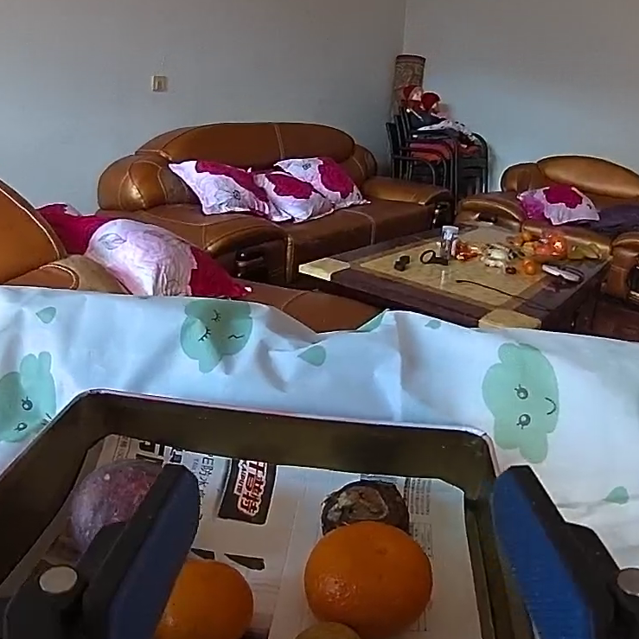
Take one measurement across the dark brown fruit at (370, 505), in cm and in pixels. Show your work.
Actual size ≈ 3.7 cm
Opposite edges: (321, 507), (407, 505)
Apparent size = √((407 - 321)² + (507 - 505)²) = 86 px
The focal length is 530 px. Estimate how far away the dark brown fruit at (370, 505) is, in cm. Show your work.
Distance = focal length × actual size / apparent size = 530 × 3.7 / 86 = 22.8 cm
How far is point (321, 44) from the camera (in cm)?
345.0
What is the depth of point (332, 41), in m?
3.54
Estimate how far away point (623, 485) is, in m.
0.25
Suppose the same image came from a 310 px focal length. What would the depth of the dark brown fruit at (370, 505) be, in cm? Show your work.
Distance = focal length × actual size / apparent size = 310 × 3.7 / 86 = 13.3 cm
